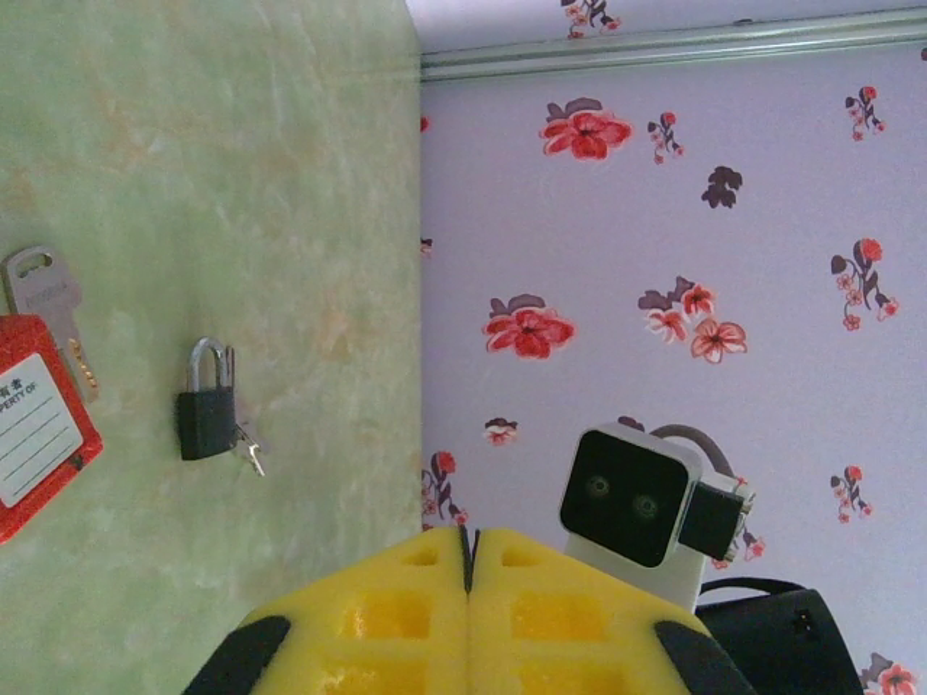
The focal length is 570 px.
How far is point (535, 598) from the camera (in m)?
0.070
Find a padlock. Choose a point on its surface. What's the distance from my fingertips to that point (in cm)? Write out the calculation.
Where the fingertips would meet: pixel (470, 525), depth ≈ 9.5 cm
Padlock: pixel (207, 427), depth ≈ 23.8 cm
Forward = object depth - fingertip depth = 23.8 - 9.5 = 14.3 cm
Right of the fingertips ≈ -10.9 cm
Down from the fingertips ≈ 0.4 cm
Distance = √(forward² + right² + down²) = √(14.3² + (-10.9)² + 0.4²) = 18.0 cm
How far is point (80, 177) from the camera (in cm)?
18.8
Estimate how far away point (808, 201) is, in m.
0.718
